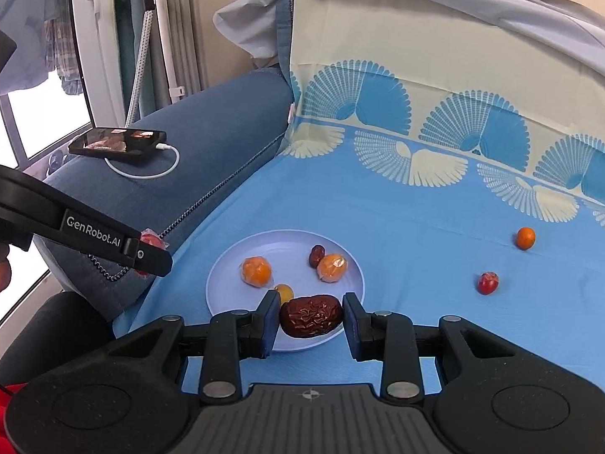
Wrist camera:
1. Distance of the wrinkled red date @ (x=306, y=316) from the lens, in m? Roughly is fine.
Approximately 0.13 meters.
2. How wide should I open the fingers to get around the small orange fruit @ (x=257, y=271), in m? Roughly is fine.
Approximately 0.04 meters.
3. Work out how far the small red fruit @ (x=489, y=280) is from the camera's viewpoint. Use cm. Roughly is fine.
Approximately 37 centimeters.
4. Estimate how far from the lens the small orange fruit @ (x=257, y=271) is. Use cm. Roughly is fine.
Approximately 38 centimeters.
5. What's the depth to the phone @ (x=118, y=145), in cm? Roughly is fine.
Approximately 37 centimeters.
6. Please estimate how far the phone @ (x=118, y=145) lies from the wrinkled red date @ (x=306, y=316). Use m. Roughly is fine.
Approximately 0.39 meters.
